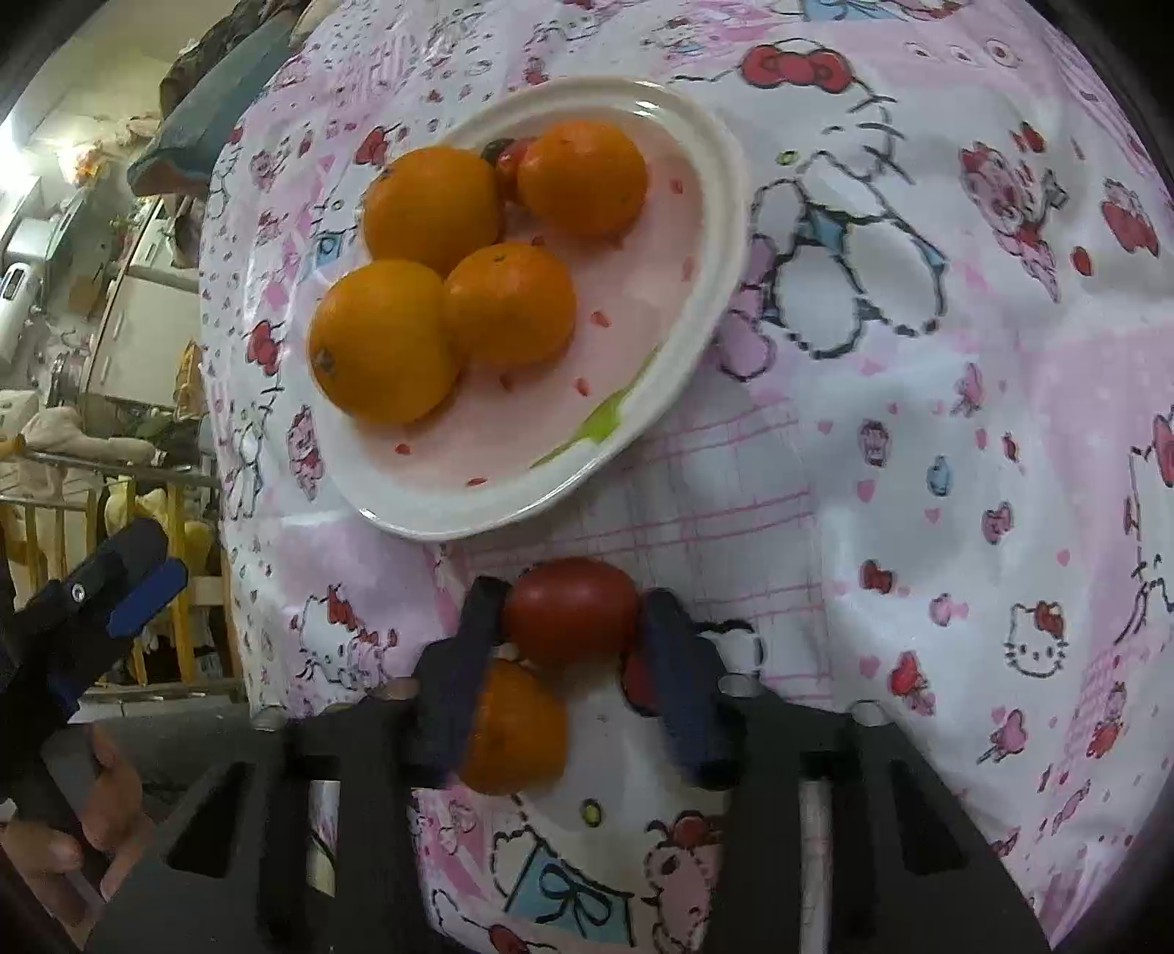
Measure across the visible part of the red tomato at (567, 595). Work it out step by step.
Physical size ≈ 2.9 cm
Endpoints: (559, 558), (584, 663)
Size in pixels = √((584 - 559)² + (663 - 558)²) = 108 px
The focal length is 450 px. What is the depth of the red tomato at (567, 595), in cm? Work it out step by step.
Depth = focal length × physical size / size in pixels = 450 × 2.9 / 108 = 12.1 cm
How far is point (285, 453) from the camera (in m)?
0.223
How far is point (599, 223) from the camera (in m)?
0.128
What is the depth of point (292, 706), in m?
0.199
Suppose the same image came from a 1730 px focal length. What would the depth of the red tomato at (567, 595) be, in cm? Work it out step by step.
Depth = focal length × physical size / size in pixels = 1730 × 2.9 / 108 = 46.5 cm
